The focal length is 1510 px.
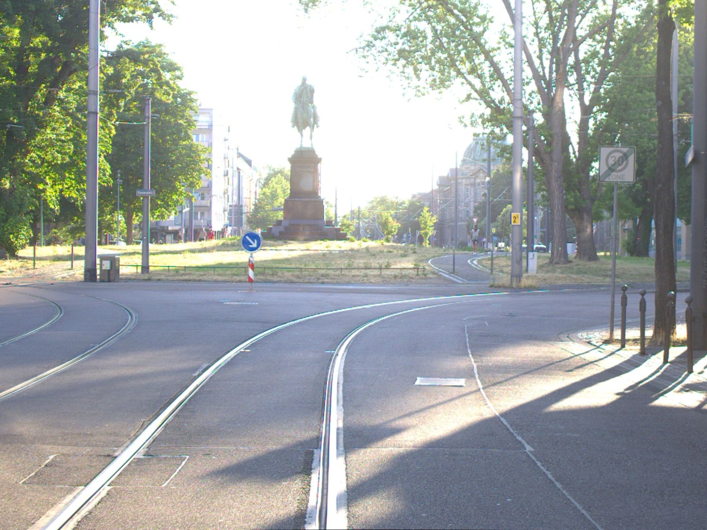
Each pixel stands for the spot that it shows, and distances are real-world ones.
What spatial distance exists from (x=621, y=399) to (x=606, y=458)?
4546 millimetres

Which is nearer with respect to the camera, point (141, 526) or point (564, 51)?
point (141, 526)

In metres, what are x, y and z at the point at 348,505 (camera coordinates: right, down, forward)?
(-0.03, 1.41, 8.92)

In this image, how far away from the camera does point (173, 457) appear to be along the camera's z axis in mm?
10865

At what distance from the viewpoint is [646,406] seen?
49.1 feet

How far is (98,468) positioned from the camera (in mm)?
10262

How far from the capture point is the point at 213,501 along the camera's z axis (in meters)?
9.04

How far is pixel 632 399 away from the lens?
50.9 ft

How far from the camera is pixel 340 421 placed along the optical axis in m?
13.3

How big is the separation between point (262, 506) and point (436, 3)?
52500 mm

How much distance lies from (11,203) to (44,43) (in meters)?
6.78

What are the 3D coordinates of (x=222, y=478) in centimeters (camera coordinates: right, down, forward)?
(-86, 139, 992)

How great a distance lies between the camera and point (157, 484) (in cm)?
982

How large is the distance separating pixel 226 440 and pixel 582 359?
10205 mm

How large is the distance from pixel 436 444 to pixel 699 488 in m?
2.39

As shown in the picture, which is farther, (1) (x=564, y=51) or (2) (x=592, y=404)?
(1) (x=564, y=51)

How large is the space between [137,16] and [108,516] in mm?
55025

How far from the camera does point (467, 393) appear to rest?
51.5ft

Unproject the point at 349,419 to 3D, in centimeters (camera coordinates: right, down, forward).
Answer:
(-3, 134, 1324)

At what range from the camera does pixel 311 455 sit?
1102 cm

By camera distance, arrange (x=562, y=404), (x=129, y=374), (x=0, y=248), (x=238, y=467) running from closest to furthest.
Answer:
(x=238, y=467)
(x=562, y=404)
(x=129, y=374)
(x=0, y=248)

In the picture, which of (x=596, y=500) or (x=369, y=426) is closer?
(x=596, y=500)

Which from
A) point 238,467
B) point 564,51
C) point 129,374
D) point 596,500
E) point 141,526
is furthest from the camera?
point 564,51
